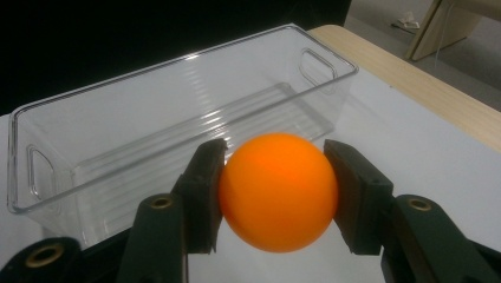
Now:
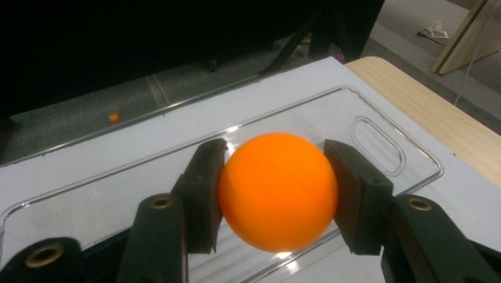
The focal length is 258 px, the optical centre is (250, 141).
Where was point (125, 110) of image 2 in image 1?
hidden
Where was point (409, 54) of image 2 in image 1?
[384, 44]
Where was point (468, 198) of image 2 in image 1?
[399, 115]
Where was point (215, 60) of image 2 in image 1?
hidden
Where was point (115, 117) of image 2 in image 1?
hidden
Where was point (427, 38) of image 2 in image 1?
[400, 28]
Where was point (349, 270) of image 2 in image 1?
hidden
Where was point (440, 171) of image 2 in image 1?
[355, 70]
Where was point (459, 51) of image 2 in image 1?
[428, 37]
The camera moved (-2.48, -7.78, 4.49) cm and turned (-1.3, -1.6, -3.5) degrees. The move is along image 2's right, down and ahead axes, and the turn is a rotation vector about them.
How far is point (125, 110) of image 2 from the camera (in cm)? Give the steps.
In image 1: hidden, so can't triangulate
Depth by eye ≈ 121.4 cm
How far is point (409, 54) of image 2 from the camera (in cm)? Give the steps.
In image 1: (384, 44)
Lens distortion: small
Without the rotation = (384, 44) rotated by (1.3, 1.6, 3.5) degrees = (401, 45)
Parallax in y = 45 − 54 = -9 px, too small to triangulate
Depth by eye ≈ 158.0 cm
